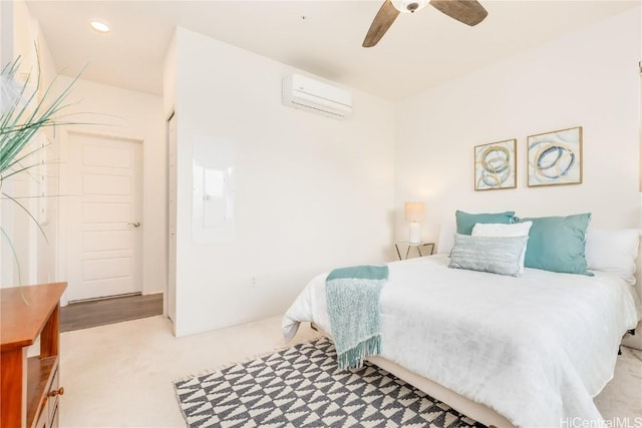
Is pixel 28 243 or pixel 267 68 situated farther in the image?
pixel 267 68

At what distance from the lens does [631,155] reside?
2.46 m

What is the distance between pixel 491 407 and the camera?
1268 mm

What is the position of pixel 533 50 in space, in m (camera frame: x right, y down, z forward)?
(2.06, -1.59, 3.00)

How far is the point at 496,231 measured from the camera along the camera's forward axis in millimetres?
2561

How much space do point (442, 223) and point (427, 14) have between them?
2.03m

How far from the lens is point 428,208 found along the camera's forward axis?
13.0 ft

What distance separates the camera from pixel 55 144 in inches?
132

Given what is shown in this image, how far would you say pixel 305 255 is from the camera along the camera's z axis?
3500 mm

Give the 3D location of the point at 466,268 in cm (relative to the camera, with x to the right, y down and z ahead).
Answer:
(114, 42, 242)

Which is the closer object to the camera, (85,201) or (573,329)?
(573,329)

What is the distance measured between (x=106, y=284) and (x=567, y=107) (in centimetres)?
539

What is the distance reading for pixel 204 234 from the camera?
2.81 metres

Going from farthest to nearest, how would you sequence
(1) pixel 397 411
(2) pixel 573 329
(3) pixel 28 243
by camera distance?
1. (3) pixel 28 243
2. (1) pixel 397 411
3. (2) pixel 573 329

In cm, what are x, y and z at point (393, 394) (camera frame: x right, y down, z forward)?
(43, 106, 181)

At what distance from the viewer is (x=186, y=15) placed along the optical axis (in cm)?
252

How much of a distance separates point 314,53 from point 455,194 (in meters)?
2.24

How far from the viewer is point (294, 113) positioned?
3.40 meters

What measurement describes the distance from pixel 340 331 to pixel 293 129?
226 centimetres

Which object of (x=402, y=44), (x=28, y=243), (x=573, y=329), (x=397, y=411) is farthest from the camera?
(x=402, y=44)

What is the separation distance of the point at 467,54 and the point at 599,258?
2.20 meters

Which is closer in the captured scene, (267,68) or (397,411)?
(397,411)

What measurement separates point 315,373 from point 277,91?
269 centimetres
